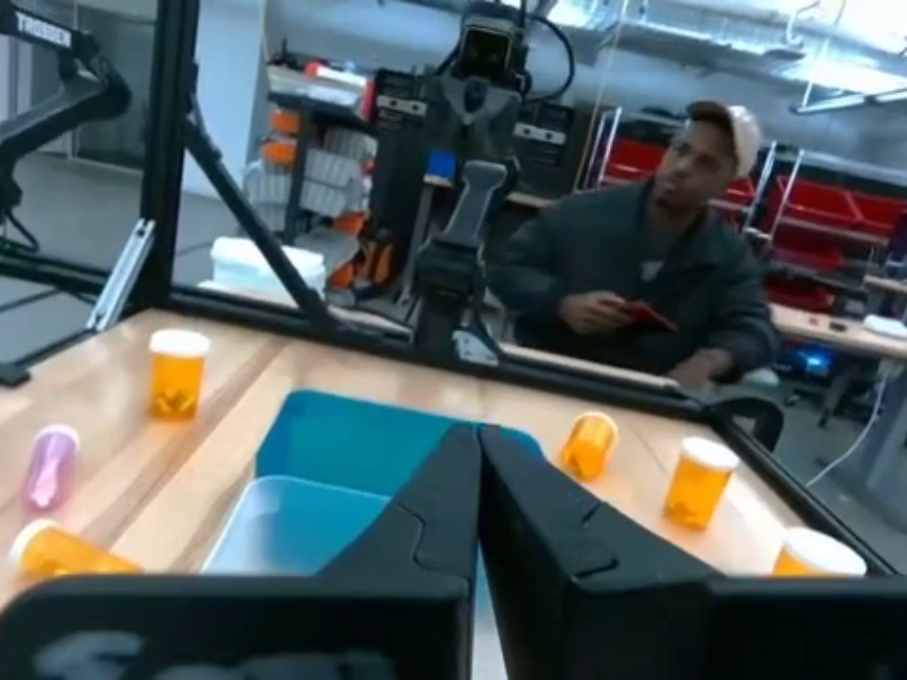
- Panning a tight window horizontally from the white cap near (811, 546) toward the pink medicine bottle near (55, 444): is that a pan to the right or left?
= left
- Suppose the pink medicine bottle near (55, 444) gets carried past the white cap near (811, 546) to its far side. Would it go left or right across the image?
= right
